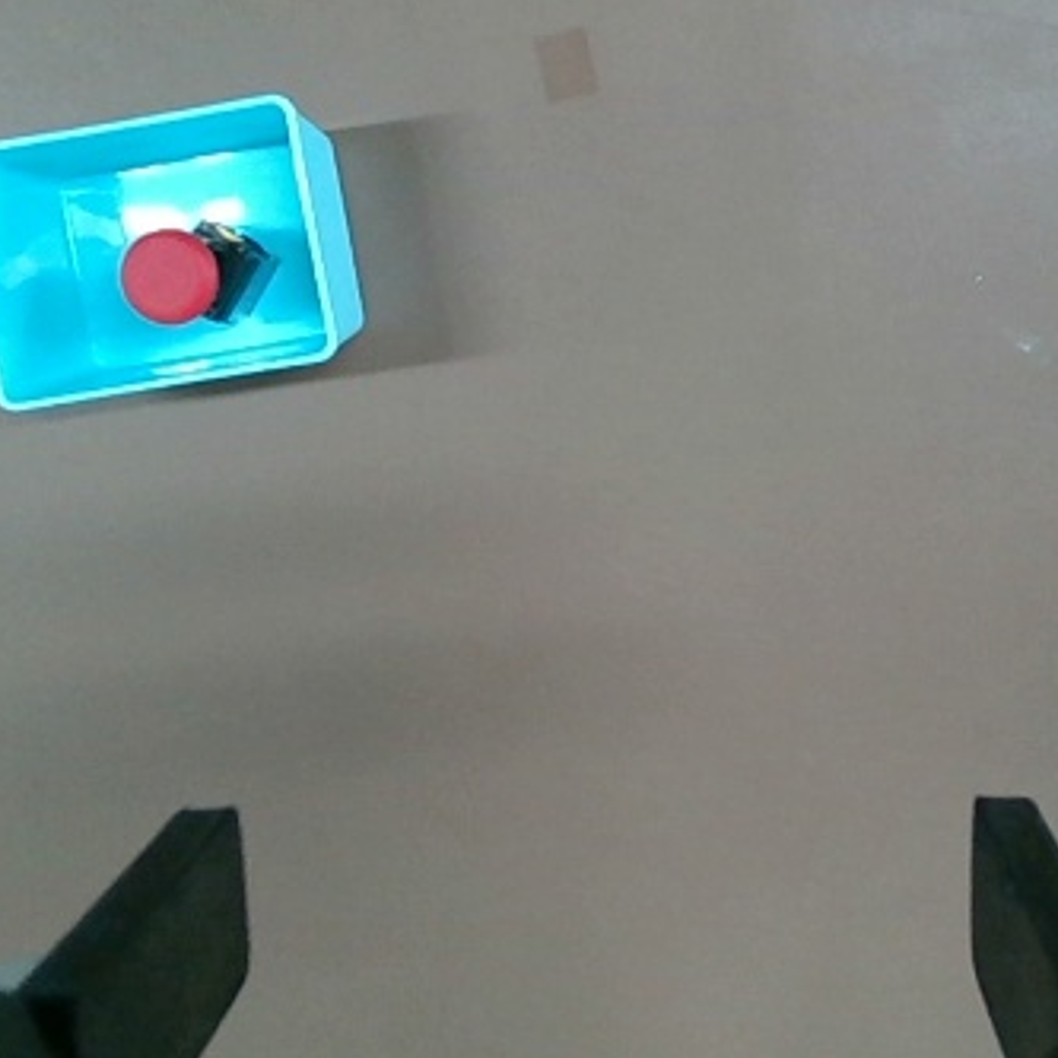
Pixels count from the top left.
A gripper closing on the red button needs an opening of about 3.8 centimetres.
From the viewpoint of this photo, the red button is 48.7 centimetres away.
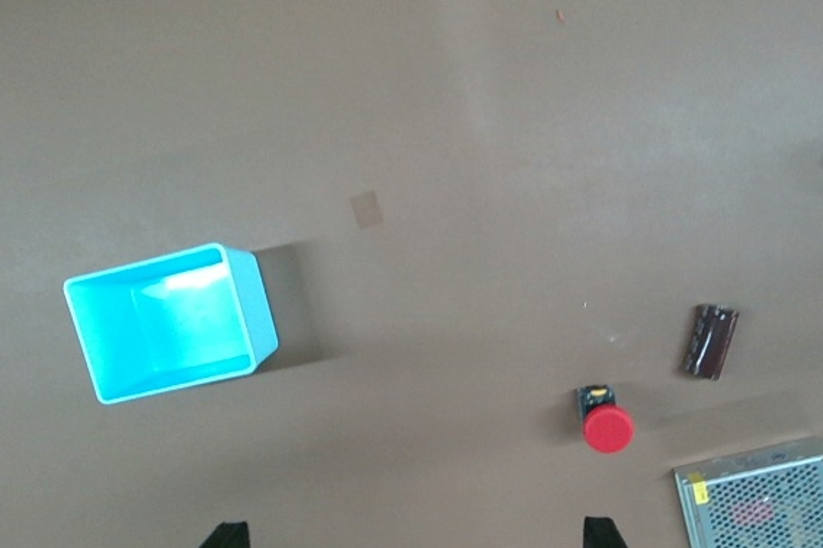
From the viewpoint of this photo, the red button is 43.6 centimetres away.
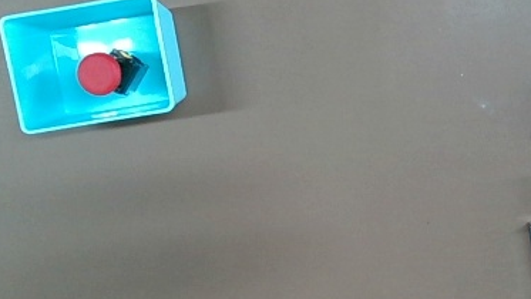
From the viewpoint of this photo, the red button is 48.7 centimetres away.
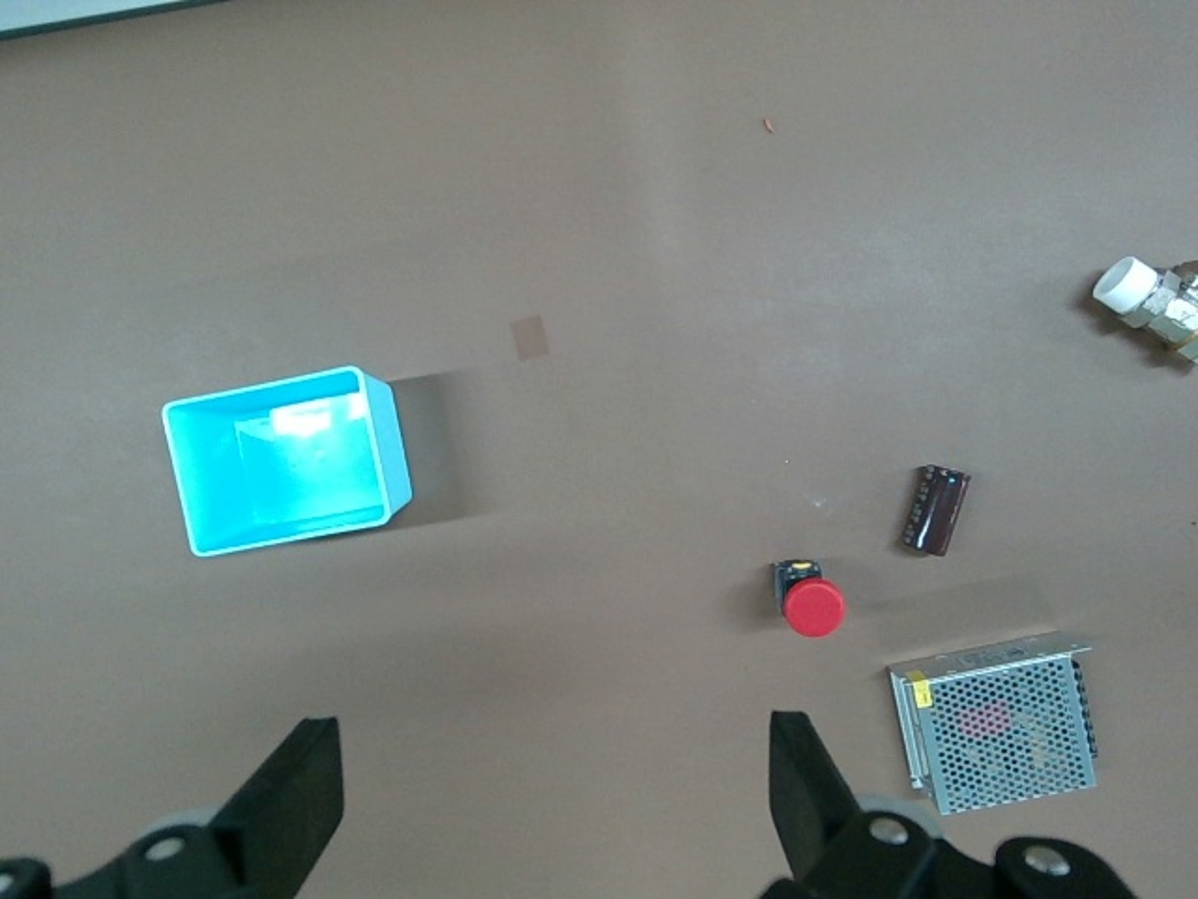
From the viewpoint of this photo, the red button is 46.6 centimetres away.
